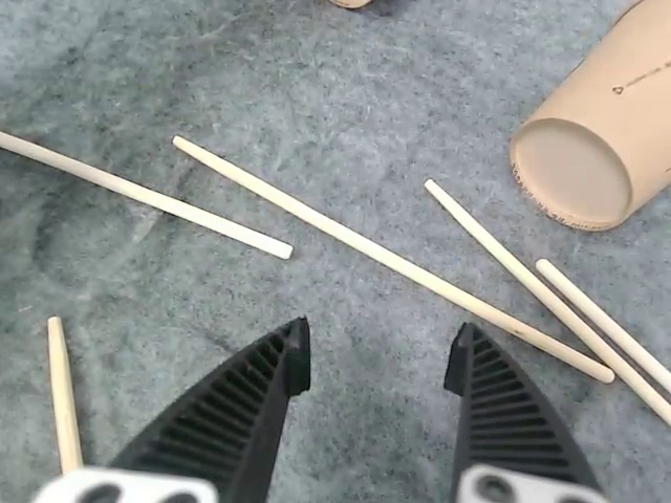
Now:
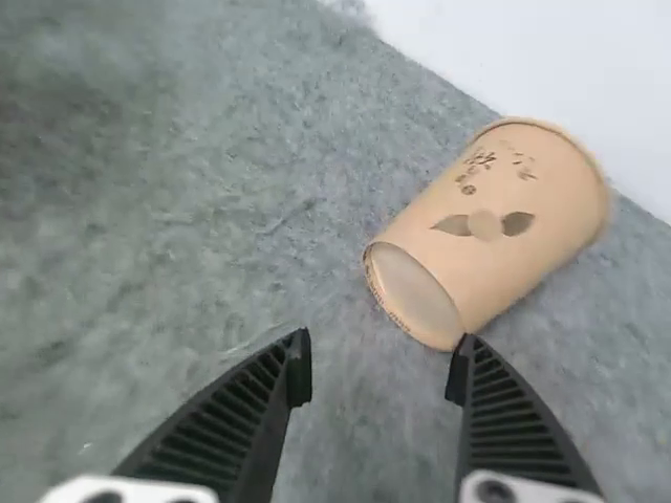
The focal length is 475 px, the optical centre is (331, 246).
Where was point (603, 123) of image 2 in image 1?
out of view
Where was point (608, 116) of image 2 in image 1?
out of view
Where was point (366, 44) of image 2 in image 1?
out of view
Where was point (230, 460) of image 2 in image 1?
on the gripper
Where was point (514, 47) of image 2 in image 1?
out of view
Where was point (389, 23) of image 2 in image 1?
out of view
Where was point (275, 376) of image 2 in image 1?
on the gripper
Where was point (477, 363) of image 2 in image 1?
on the gripper
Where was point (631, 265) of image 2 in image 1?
out of view
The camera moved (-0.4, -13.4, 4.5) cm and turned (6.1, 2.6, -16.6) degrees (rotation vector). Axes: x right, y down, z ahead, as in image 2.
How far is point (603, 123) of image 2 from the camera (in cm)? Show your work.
In image 1: out of view, so can't triangulate
Estimated depth ≈ 28.7 cm
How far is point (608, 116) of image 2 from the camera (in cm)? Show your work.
In image 1: out of view, so can't triangulate
Estimated depth ≈ 28.3 cm
